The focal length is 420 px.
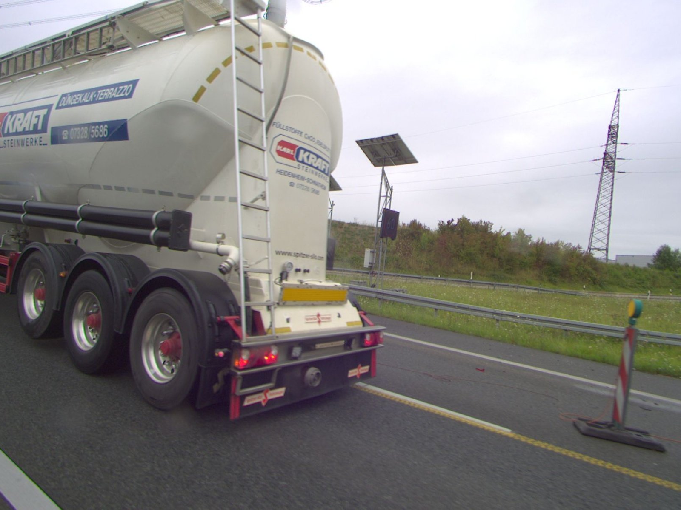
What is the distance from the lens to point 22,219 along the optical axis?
219 inches

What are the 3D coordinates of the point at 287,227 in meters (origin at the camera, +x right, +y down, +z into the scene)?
(-0.48, -0.25, 3.93)

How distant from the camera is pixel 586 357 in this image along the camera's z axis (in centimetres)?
972

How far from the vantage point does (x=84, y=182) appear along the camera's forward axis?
5.03 meters

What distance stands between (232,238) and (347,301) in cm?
128

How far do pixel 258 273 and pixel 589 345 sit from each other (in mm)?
10806

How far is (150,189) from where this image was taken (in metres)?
4.38

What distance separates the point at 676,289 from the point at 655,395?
65481 mm

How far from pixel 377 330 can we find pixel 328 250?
1.01m

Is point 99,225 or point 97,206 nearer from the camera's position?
point 99,225

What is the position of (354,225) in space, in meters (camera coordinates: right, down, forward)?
(0.17, -0.33, 4.78)

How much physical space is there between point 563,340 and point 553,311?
5.28 metres

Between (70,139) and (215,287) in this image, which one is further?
(70,139)

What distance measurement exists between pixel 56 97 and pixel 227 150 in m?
2.74

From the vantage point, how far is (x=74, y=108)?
16.0 ft

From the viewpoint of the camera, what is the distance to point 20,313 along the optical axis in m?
7.15

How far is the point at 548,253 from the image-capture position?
48763 mm

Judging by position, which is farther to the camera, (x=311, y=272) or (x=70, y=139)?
(x=70, y=139)

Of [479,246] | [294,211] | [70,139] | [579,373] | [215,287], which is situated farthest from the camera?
[479,246]

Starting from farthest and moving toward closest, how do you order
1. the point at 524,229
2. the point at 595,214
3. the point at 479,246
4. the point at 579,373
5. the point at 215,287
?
the point at 595,214
the point at 524,229
the point at 479,246
the point at 579,373
the point at 215,287

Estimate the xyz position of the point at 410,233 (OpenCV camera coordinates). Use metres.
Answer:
(8.26, -2.47, 48.51)

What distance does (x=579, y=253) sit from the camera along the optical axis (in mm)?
52422

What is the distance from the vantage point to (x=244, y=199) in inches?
160
